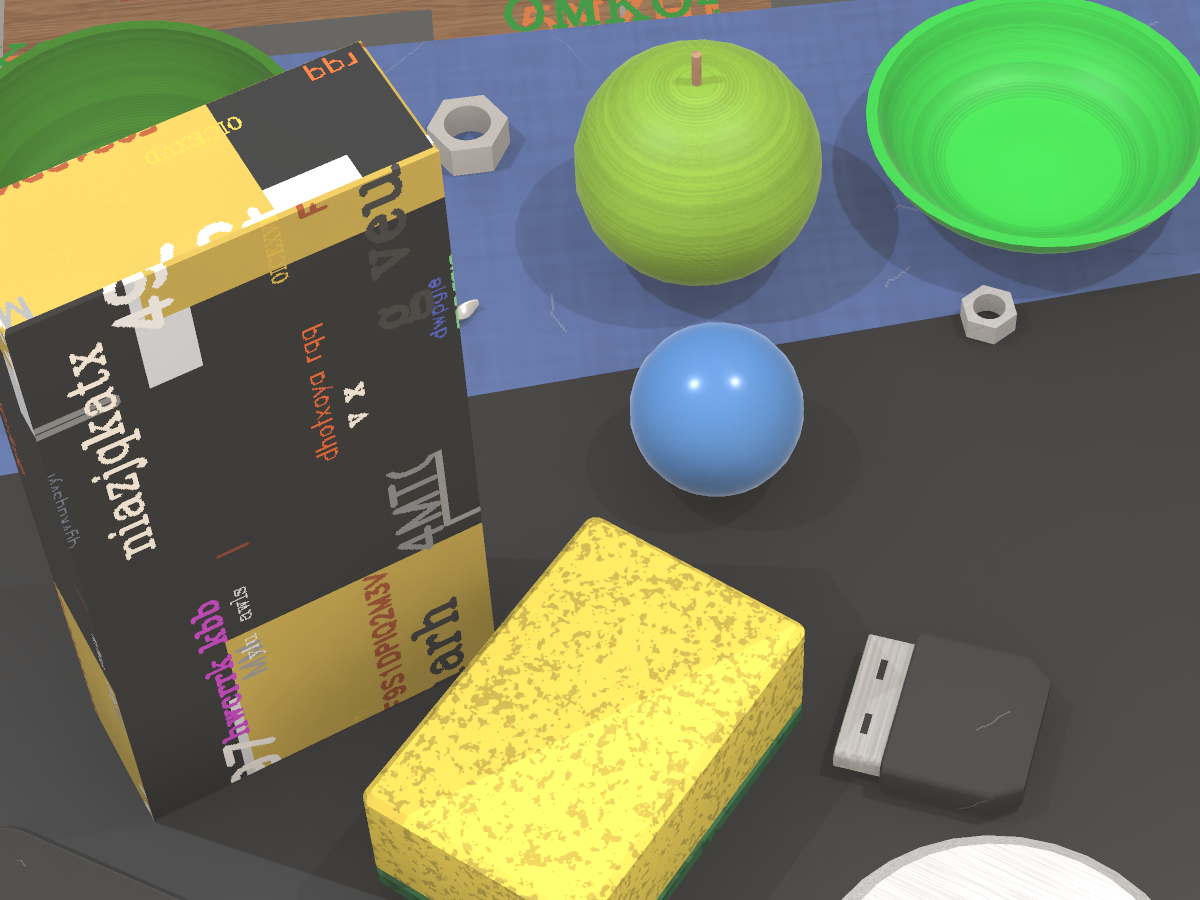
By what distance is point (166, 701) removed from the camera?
65.7 centimetres

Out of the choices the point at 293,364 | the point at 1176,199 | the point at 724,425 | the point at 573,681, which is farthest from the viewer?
the point at 1176,199

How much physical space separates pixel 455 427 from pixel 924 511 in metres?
0.149

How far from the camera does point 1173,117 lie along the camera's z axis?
2.604 feet

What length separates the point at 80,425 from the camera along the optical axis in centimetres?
57.5

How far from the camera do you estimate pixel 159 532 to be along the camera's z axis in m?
0.612

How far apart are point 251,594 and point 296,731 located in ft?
0.195

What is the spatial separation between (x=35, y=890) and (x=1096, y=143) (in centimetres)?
34.5

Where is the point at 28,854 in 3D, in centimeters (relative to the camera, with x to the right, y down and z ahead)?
(-13.0, 9.2, 67.6)

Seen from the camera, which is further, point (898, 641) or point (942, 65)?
point (942, 65)

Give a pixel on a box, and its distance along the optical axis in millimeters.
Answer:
(247, 421), 600 millimeters

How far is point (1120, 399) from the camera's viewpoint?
0.754m

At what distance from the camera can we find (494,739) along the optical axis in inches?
25.79

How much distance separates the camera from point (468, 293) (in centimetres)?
78.3

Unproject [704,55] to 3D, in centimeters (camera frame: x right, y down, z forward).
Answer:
(2.6, -10.0, 75.2)

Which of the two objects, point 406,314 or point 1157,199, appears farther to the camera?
point 1157,199

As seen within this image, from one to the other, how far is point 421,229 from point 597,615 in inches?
4.93

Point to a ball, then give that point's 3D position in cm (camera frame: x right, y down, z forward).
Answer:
(716, 409), at (2.8, -1.0, 70.8)

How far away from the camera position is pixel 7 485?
750mm
